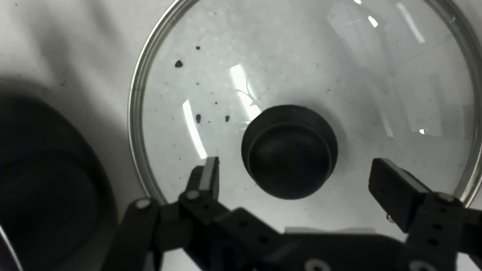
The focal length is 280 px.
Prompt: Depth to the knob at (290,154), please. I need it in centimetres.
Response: The depth is 15.8 centimetres.

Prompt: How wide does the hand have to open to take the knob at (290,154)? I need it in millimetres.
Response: Approximately 61 millimetres.

